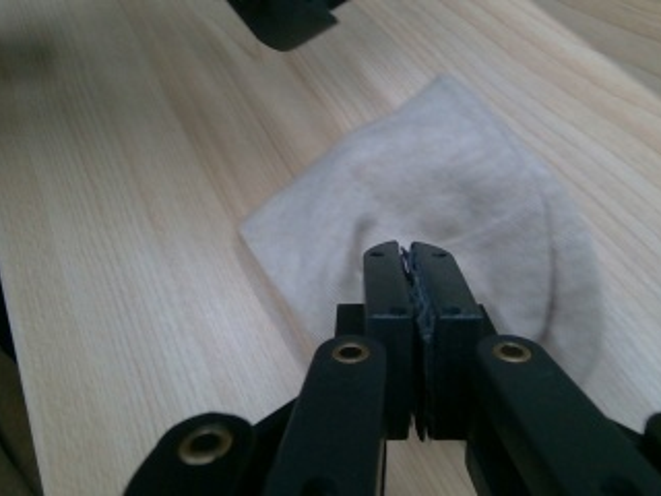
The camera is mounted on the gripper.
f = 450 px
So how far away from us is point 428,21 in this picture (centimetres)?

18.9 cm.

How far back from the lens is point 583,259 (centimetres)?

13.2 cm.

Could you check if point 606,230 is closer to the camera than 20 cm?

Yes.

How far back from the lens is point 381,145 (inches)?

6.4 in.

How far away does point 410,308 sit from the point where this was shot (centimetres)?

7.2 cm.

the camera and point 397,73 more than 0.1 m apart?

Yes.

